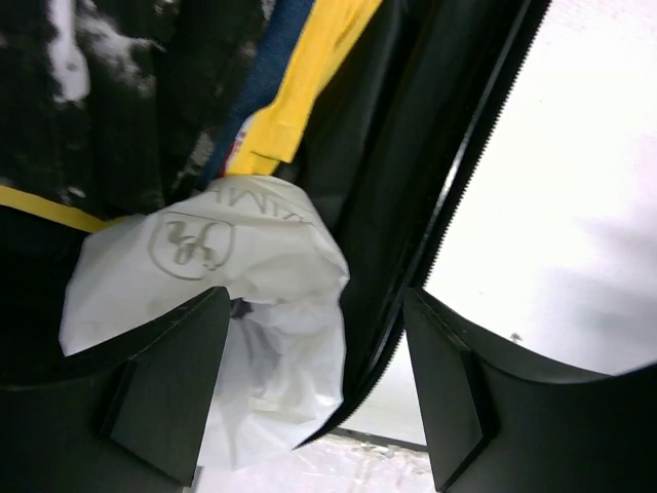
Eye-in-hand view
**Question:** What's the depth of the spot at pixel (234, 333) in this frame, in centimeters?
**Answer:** 21.1 cm

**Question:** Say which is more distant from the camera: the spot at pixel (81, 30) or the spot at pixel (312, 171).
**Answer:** the spot at pixel (312, 171)

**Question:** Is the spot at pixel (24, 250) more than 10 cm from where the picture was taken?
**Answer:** yes

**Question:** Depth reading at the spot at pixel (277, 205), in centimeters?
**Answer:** 18.4 cm

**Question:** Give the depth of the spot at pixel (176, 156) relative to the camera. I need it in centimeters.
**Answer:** 16.8 cm

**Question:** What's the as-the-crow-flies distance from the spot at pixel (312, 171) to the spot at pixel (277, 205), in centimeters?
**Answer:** 7.1 cm

